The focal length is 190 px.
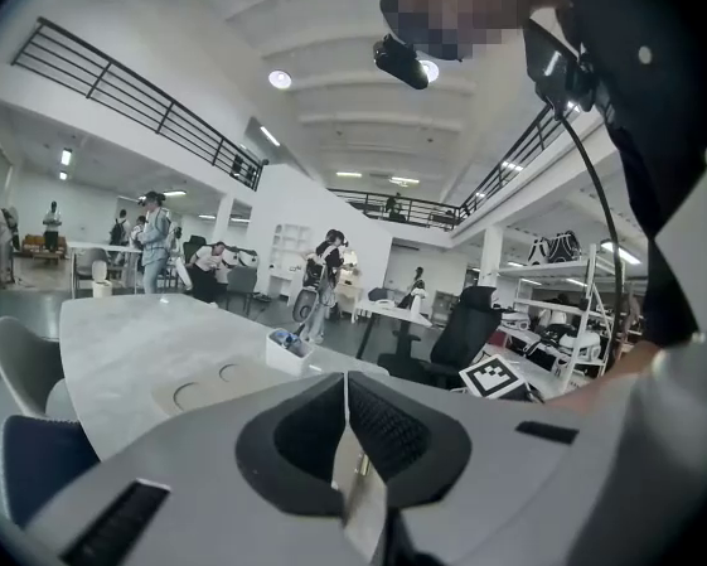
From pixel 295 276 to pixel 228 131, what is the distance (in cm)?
397.1

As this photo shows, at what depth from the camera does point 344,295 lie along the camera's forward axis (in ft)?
12.832

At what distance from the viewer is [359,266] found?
410.2 centimetres

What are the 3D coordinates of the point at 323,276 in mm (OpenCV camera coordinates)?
(-356, -73, 2211)

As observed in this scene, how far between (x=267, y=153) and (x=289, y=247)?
4.702m

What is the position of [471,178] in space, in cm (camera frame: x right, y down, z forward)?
(431.5, -370.3, 570.6)

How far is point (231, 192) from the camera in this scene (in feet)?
12.295

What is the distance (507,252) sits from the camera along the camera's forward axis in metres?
4.558

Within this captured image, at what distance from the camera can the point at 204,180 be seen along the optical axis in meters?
2.996

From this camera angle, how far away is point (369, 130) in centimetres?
493.9

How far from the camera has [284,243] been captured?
13.968ft

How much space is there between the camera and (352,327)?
3570 millimetres

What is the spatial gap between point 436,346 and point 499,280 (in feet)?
18.620

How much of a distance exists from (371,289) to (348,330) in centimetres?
115.5

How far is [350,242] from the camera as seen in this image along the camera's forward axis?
4.108m

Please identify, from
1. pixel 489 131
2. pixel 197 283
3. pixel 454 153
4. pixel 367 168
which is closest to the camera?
pixel 197 283

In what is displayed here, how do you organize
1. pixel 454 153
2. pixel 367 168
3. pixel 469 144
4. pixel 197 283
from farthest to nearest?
1. pixel 367 168
2. pixel 454 153
3. pixel 469 144
4. pixel 197 283

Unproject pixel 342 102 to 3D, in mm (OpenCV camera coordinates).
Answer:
(-244, -5091, 4075)

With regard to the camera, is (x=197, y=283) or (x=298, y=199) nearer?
(x=197, y=283)

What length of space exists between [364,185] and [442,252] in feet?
15.162

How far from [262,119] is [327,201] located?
10.764ft

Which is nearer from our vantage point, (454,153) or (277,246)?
(277,246)
